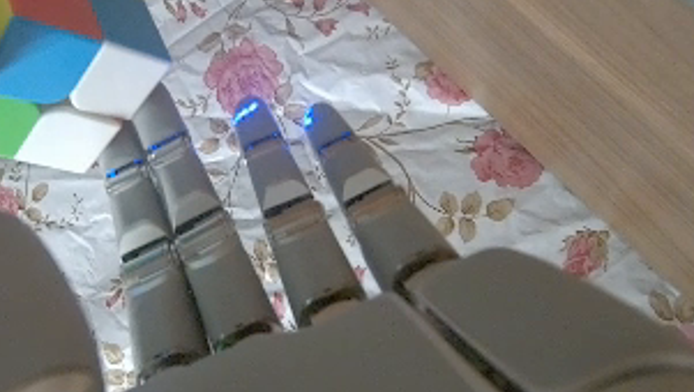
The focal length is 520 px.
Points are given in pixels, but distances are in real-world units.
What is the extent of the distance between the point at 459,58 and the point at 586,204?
0.157 metres

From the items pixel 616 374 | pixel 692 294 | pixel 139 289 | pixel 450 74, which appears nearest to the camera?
pixel 616 374

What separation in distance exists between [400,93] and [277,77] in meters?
0.127

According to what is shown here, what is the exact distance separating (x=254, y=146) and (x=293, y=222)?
3.4 centimetres

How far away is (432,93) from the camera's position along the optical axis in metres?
0.533

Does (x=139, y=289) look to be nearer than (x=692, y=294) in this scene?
Yes

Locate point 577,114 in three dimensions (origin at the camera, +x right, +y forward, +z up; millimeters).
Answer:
(153, 400, 51)

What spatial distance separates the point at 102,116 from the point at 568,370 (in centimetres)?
12.3

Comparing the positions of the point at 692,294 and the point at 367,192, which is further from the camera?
the point at 692,294

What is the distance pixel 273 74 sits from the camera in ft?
1.811

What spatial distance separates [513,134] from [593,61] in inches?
6.76

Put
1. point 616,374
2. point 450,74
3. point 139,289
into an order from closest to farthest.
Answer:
1. point 616,374
2. point 139,289
3. point 450,74

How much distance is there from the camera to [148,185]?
137 millimetres

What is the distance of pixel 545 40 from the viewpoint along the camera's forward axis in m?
0.366

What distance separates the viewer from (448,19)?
0.448m

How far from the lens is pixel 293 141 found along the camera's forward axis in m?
0.546

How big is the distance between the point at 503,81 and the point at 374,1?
160 mm

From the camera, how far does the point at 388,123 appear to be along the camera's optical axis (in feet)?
1.759

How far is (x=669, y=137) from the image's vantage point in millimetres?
342

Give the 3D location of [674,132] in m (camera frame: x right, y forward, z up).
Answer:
(0.177, 0.336, 0.032)

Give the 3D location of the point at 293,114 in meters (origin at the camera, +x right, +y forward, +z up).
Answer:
(-0.059, 0.546, 0.079)

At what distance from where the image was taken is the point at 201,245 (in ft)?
0.411

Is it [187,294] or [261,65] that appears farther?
[261,65]
